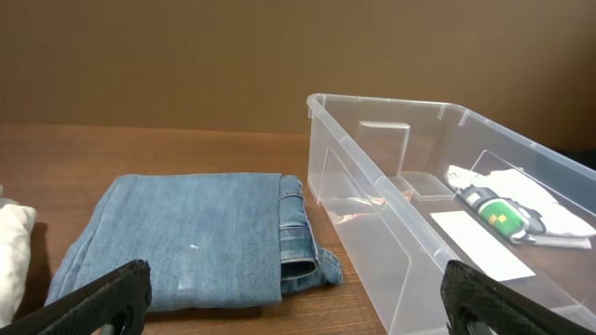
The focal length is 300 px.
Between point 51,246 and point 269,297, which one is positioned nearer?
point 269,297

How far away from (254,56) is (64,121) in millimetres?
371

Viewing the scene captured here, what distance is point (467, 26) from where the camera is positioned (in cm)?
57.8

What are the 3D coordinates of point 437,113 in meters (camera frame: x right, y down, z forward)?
(0.227, -0.090, 0.496)

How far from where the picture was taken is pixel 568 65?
0.667 meters

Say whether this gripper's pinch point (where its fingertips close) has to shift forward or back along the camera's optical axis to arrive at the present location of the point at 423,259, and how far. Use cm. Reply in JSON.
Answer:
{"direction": "forward", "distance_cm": 10.4}

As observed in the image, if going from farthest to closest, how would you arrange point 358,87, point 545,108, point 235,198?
point 545,108
point 358,87
point 235,198

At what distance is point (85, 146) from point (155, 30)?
0.225 meters

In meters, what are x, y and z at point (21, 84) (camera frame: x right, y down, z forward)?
(-0.473, -0.144, 0.511)

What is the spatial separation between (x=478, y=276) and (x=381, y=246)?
19.3 centimetres

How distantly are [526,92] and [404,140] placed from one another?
419 mm

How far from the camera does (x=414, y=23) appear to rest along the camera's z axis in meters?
0.558

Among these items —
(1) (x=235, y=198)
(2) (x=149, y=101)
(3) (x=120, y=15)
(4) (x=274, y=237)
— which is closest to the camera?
(4) (x=274, y=237)

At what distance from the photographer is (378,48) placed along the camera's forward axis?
0.574 metres

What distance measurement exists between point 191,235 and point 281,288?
10.0cm

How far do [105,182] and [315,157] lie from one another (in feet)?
0.961

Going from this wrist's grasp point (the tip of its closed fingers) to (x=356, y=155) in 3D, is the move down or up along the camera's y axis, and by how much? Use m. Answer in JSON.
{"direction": "up", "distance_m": 0.045}

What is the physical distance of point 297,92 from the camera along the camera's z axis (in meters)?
0.597

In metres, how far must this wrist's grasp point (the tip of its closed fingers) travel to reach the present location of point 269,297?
0.181

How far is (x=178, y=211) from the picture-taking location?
0.317m

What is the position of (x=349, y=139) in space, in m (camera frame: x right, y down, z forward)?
(0.051, -0.030, 0.308)

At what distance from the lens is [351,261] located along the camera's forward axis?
344 millimetres

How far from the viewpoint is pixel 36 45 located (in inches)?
19.10

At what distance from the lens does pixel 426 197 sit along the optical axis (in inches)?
19.03

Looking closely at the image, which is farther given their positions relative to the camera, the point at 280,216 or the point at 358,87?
the point at 358,87

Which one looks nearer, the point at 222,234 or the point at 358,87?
the point at 222,234

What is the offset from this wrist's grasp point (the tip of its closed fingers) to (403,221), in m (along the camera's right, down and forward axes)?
(0.074, 0.004, 0.115)
